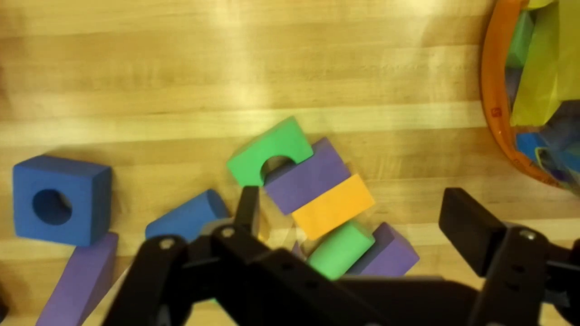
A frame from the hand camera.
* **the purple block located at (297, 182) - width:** 3.6 cm
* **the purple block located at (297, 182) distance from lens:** 31.1 cm
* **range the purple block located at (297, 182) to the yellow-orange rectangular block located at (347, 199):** 5.1 cm
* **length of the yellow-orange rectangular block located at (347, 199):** 7.3 cm
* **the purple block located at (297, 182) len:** 7.5 cm
